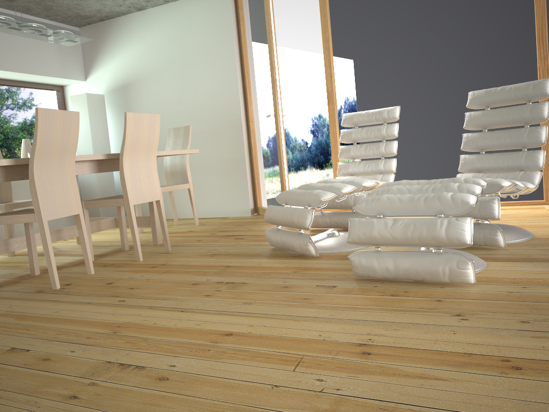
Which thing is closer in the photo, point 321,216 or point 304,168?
point 321,216

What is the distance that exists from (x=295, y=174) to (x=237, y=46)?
2137 cm

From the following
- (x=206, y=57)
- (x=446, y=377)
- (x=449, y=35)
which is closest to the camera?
(x=446, y=377)

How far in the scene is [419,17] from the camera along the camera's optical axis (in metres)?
4.39

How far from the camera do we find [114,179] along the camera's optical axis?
5980 millimetres

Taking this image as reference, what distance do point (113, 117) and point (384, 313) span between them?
4.91 meters

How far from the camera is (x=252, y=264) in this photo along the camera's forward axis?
2.85 m

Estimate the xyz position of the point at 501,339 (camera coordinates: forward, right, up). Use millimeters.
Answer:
(1487, 709, -463)

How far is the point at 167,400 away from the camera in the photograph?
4.26 ft

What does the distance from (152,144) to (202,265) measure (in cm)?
105

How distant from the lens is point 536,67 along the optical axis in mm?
4036

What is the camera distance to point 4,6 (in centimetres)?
500

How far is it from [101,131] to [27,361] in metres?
4.35

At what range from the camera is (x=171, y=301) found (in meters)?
2.23

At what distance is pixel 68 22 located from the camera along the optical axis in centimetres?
572

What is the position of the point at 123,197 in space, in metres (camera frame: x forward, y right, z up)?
(3.45, -1.10, -0.04)

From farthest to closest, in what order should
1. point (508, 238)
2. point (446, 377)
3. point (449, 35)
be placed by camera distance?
point (449, 35)
point (508, 238)
point (446, 377)

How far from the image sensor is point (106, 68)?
5836mm

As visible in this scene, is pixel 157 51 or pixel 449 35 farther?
pixel 157 51

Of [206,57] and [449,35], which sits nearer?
[449,35]

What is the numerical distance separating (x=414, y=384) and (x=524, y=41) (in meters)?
3.75

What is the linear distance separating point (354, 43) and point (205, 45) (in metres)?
1.64

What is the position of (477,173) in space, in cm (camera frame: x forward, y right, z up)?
(322, 138, 13)
